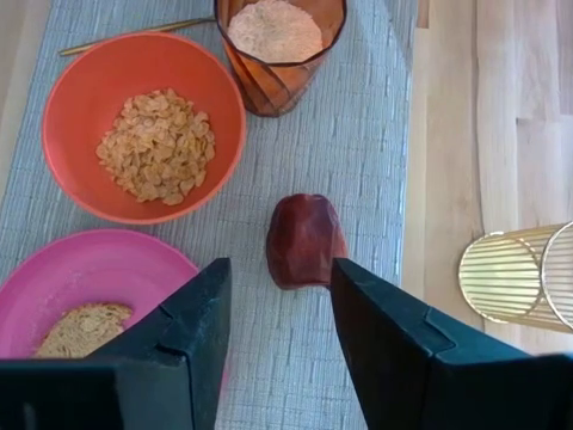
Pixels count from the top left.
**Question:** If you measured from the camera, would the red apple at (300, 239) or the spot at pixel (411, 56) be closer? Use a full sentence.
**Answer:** Of the two, the red apple at (300, 239) and the spot at pixel (411, 56), the one nearest the camera is the red apple at (300, 239).

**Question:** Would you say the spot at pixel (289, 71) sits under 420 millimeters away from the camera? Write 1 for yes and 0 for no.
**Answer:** 1

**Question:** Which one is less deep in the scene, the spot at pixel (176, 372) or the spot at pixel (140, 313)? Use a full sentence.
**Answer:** Looking at the spot at pixel (176, 372) and the spot at pixel (140, 313), what sits nearer the lens is the spot at pixel (176, 372).

